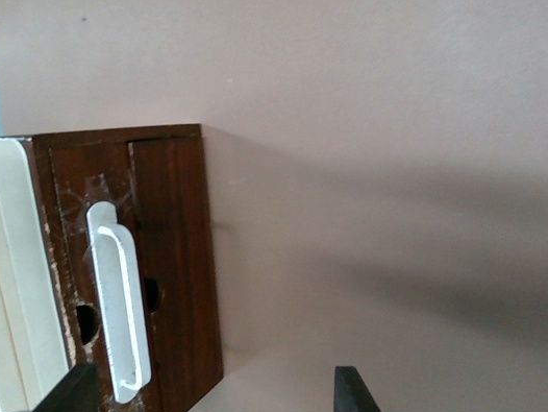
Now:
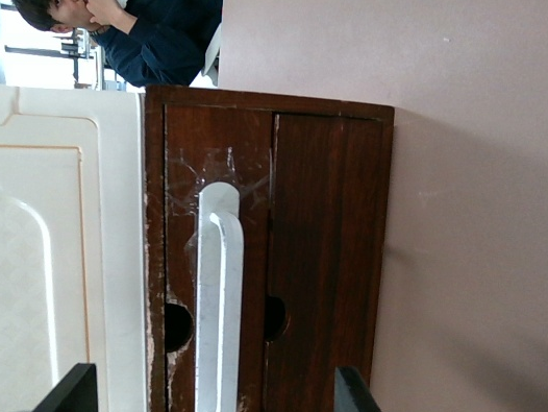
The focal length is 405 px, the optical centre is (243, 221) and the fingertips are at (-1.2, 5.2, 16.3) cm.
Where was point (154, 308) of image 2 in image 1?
[69, 312]
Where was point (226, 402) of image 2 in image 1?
[143, 362]
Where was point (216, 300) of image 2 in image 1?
[118, 290]
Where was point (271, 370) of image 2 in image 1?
[158, 333]
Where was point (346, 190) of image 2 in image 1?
[182, 189]
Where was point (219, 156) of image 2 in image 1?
[95, 182]
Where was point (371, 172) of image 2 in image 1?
[195, 173]
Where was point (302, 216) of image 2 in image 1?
[158, 214]
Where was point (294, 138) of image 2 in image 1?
[144, 158]
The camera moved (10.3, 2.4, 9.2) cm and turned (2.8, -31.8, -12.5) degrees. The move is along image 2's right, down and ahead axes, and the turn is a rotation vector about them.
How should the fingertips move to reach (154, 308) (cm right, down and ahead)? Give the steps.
Same point in image 1: (69, 312)
Lens distortion: small
Without the rotation = (69, 312) rotated by (-2.8, 31.8, 12.5) degrees = (285, 312)
Shift in x = 285 - 154 = 131 px
Pixels from centre = 285 - 243 = 42 px
Depth = (focal length * move right - pixels from centre * move ahead) / shift = (405 * 10.3 - 42 * 9.2) / 131 = (4171.5 - 386.4) / 131 = 3785.1 / 131 = 28.9 cm
Right of the camera = (x - centre x) * depth / focal length = (154 - 243) * 28.9 / 405 = -6.4 cm
Down from the camera = (y - centre y) * depth / focal length = (308 - 221) * 28.9 / 405 = 6.2 cm
From the fingertips = (right, down, depth) - fingertips = (-6.4, 6.2, 28.9) - (-1.2, 5.2, 16.3) = (-5.2, 1.0, 12.6) cm
Would the fingertips close on that exact spot? no
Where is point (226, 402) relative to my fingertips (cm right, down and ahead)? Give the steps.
Same point in image 1: (143, 362)
Lens distortion: small
Without the rotation = (143, 362) rotated by (-2.8, 31.8, 12.5) degrees = (341, 384)
Shift in x = 341 - 226 = 115 px
Pixels from centre = 341 - 243 = 98 px
Depth = (focal length * move right - pixels from centre * move ahead) / shift = (405 * 10.3 - 98 * 9.2) / 115 = (4171.5 - 901.6) / 115 = 3269.9 / 115 = 28.4 cm
Right of the camera = (x - centre x) * depth / focal length = (226 - 243) * 28.4 / 405 = -1.2 cm
Down from the camera = (y - centre y) * depth / focal length = (402 - 221) * 28.4 / 405 = 12.7 cm
From the fingertips = (right, down, depth) - fingertips = (-1.2, 12.7, 28.4) - (-1.2, 5.2, 16.3) = (0.0, 7.5, 12.1) cm
Would the fingertips close on that exact spot? no
